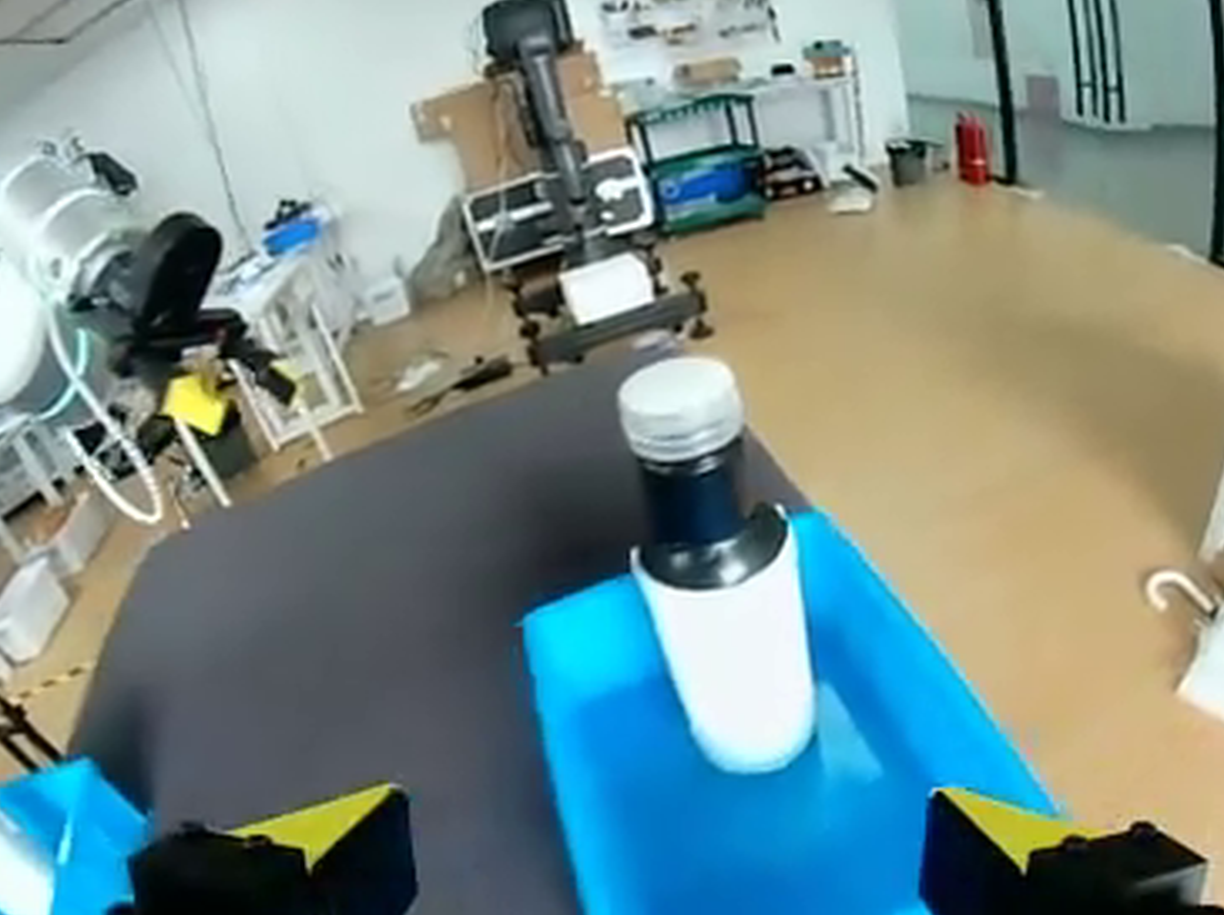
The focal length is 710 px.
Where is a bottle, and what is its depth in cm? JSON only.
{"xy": [719, 558], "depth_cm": 25.5}
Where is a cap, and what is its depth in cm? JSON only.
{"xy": [682, 407], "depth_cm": 22.3}
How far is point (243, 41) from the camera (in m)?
2.552
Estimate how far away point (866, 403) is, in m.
2.037
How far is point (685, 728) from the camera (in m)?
0.372
